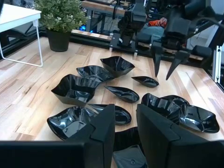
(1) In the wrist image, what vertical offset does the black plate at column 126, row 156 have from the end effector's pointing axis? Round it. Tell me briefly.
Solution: That's 15 cm down, gripper frame.
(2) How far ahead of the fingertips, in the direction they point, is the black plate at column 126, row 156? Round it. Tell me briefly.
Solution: About 11 cm.
